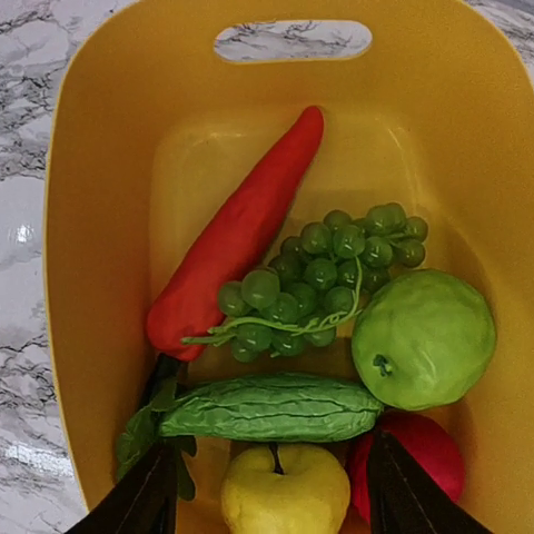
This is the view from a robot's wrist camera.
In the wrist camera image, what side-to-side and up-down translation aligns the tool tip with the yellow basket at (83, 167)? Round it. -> left: 0.08 m, up: 0.06 m
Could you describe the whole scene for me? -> A yellow plastic container with a handle slot sits on a white and grey marble-patterned surface. Inside are what look like artificial fruits and vegetables, including a long red pepper or carrot-like piece, a bunch of green grapes, a round green fruit, a ridged green vegetable, a yellow fruit and a red one. Dark gripper fingers reach in from the bottom edge.
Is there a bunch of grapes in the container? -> Yes, there is.
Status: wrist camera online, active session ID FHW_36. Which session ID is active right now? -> The active session ID is FHW_36.
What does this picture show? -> It shows a yellow container holding an assortment of colourful, artificial-looking fruits and vegetables, with dark gripper fingers at the bottom edge.
